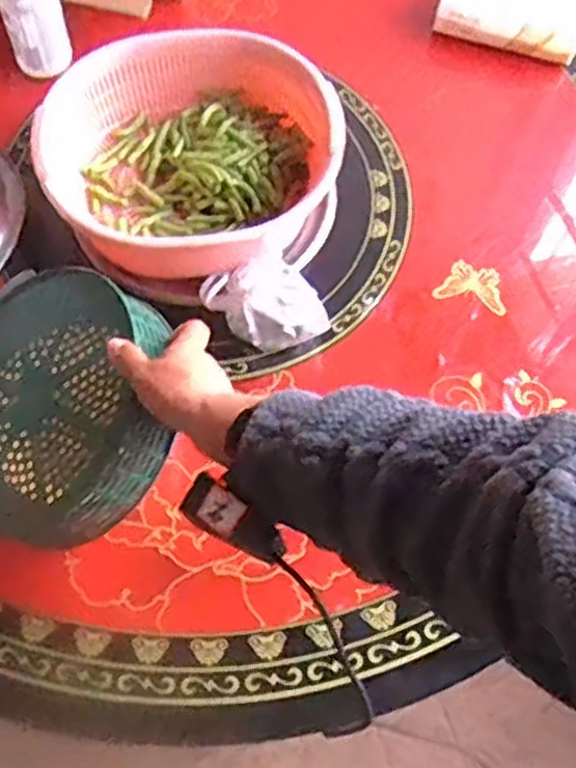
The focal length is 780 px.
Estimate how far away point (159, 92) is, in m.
0.786
